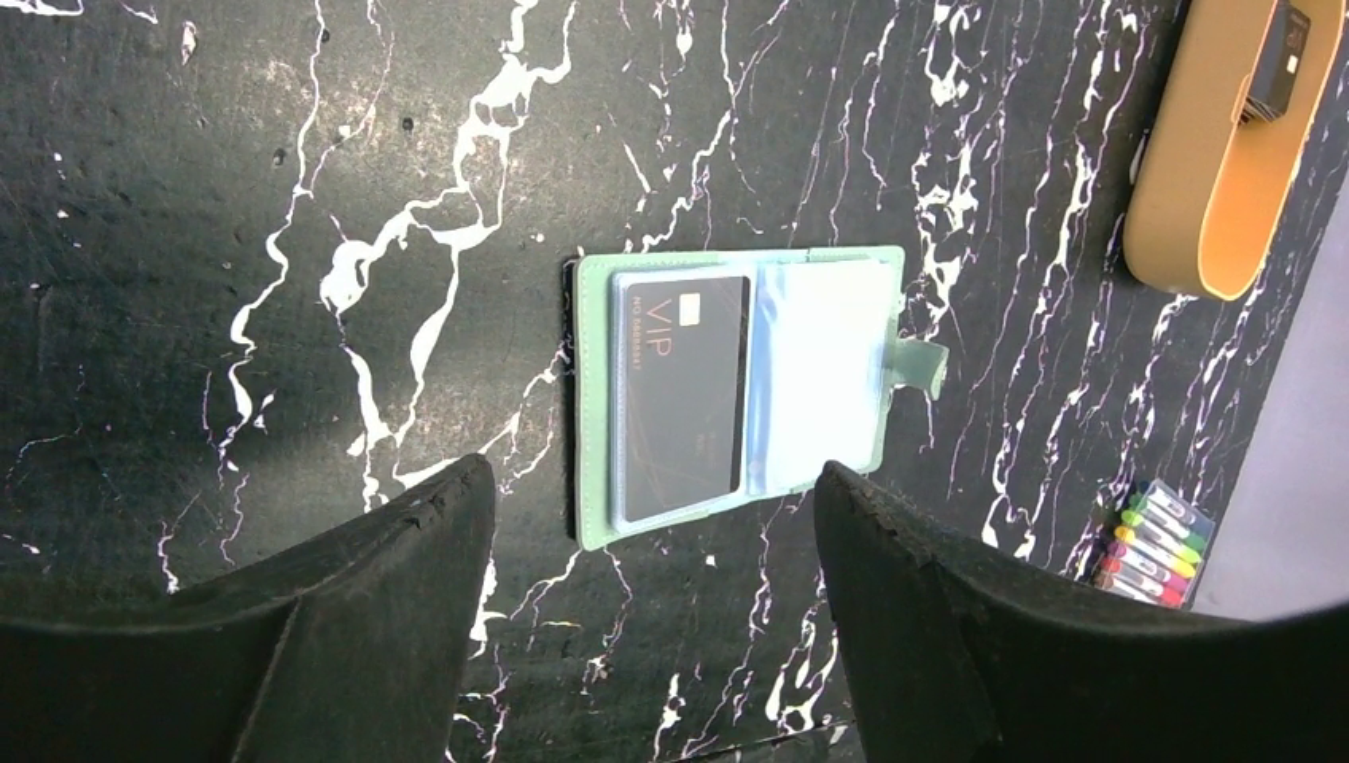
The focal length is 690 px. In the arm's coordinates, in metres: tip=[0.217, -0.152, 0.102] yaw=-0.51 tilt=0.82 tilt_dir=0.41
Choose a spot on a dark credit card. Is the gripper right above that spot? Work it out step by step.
Dark credit card: pixel (681, 374)
Going straight down, the gripper lands at: (504, 385)
Offset right in the image: about 0.061 m
Offset up in the image: about -0.003 m
Image right, in the arm's axes = (cos(yaw), sin(yaw)) = (cos(-0.51), sin(-0.51)) = (0.873, -0.488)
Image up, in the arm's axes = (-sin(yaw), cos(yaw)) = (0.488, 0.873)
Move = offset right * image right + offset up * image up = 0.061 * (0.873, -0.488) + (-0.003) * (0.488, 0.873) = (0.052, -0.032) m
Goal = tip + move = (0.217, -0.152) + (0.052, -0.032) = (0.269, -0.184) m
Distance to move = sqrt(0.052^2 + (-0.032)^2) = 0.061 m
Lined up (within 0.02 m)? 0.061 >= 0.02, so no
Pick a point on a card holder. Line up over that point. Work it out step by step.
Card holder: pixel (770, 398)
Going straight down, the gripper lands at: (504, 385)
Offset right in the image: about 0.105 m
Offset up in the image: about -0.018 m
Image right, in the arm's axes = (cos(yaw), sin(yaw)) = (cos(-0.51), sin(-0.51)) = (0.873, -0.488)
Image up, in the arm's axes = (-sin(yaw), cos(yaw)) = (0.488, 0.873)
Move = offset right * image right + offset up * image up = 0.105 * (0.873, -0.488) + (-0.018) * (0.488, 0.873) = (0.083, -0.067) m
Goal = tip + move = (0.217, -0.152) + (0.083, -0.067) = (0.300, -0.219) m
Distance to move = sqrt(0.083^2 + (-0.067)^2) = 0.107 m
Lined up before the move (within 0.02 m)? 0.107 >= 0.02, so no
